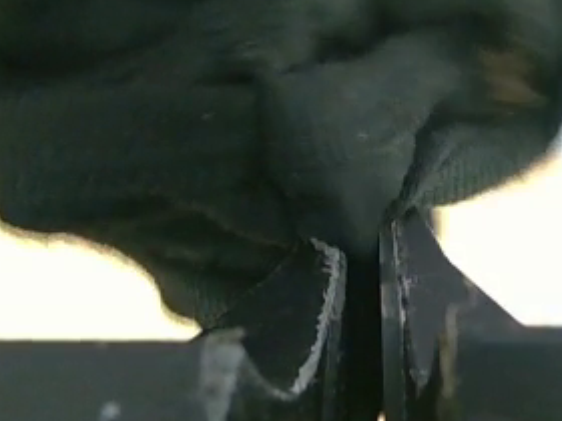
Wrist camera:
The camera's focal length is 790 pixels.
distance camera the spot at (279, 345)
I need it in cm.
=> Roughly 8.2 centimeters from the viewpoint.
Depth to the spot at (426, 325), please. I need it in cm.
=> Looks like 8.6 centimeters.
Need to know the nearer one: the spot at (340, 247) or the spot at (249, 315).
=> The spot at (249, 315) is the nearer one.
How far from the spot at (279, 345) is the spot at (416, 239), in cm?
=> roughly 4.3 centimeters
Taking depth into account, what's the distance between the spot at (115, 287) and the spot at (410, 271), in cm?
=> Just about 31.5 centimeters.
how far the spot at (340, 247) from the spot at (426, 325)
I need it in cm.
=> About 3.2 centimeters, straight-line.
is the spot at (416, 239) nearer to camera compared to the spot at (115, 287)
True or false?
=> true
